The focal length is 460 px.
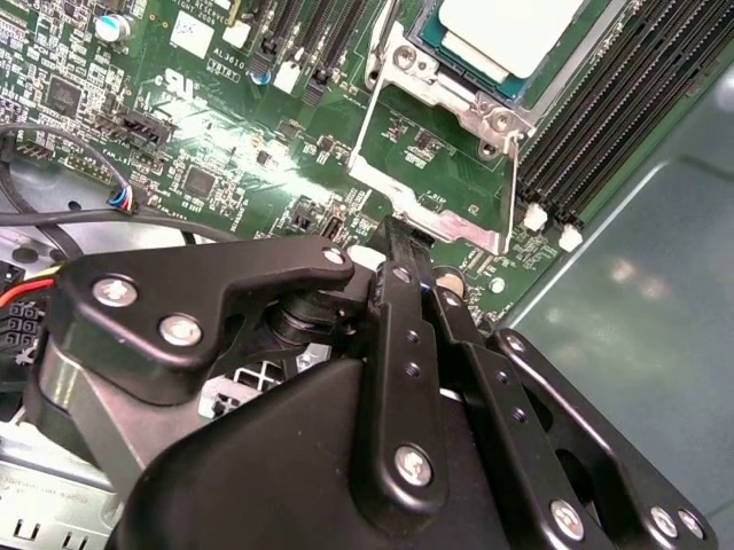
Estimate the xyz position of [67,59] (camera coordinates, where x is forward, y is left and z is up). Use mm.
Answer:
(169, 112, 80)

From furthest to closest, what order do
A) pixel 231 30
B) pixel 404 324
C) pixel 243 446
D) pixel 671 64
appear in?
pixel 671 64
pixel 231 30
pixel 404 324
pixel 243 446

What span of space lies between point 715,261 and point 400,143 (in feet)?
0.40

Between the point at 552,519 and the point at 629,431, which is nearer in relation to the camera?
the point at 552,519

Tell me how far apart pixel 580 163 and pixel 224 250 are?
162 millimetres

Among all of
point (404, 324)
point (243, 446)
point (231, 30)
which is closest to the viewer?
point (243, 446)

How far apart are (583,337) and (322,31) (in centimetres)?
15.9

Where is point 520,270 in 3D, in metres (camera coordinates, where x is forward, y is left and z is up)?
(0.224, -0.076, 0.001)

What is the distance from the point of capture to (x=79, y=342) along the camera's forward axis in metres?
0.07

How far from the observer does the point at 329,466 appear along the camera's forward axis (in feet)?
0.21

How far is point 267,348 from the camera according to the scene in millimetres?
104

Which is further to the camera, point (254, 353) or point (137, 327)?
point (254, 353)

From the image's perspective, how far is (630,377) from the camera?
16.1 cm

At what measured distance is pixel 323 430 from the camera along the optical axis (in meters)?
0.07

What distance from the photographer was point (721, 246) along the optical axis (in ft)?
0.50

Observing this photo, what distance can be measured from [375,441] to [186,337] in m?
0.03

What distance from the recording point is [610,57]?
0.570 feet

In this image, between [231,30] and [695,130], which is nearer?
[231,30]

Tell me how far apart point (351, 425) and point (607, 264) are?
0.16m

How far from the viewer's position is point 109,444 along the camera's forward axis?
63 mm

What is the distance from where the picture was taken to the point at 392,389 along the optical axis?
0.07 metres

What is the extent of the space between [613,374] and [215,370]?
14.6 centimetres

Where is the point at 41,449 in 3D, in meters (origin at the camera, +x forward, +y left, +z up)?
(0.164, 0.118, -0.065)
